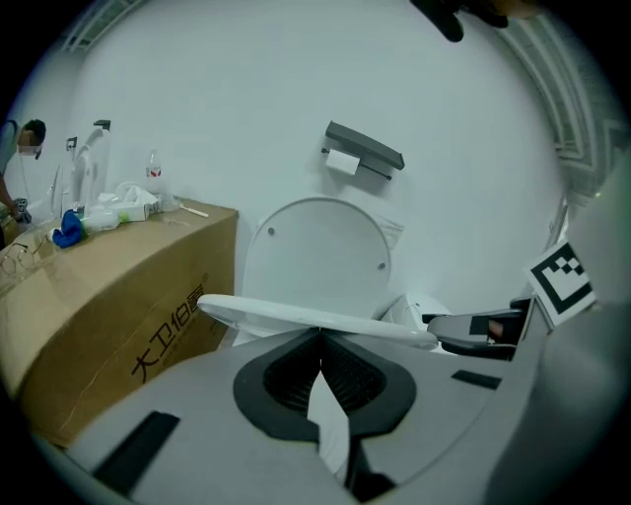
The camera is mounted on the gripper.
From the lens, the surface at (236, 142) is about 45.9cm away.
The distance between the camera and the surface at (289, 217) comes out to 31.5cm.
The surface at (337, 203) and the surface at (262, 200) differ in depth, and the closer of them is the surface at (337, 203).
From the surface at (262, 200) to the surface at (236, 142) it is 26.1cm.
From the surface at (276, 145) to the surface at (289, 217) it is 37.4cm.
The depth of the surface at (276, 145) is 47.5cm.
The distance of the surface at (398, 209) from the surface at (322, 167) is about 36.5cm.
